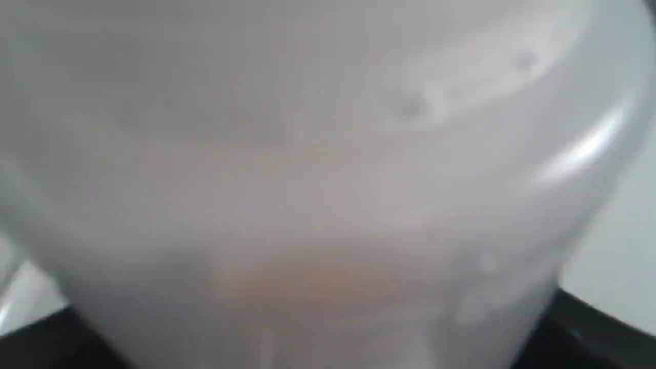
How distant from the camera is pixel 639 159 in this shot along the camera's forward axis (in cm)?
35.0

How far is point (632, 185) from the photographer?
33.7 centimetres

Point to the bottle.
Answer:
[318, 179]
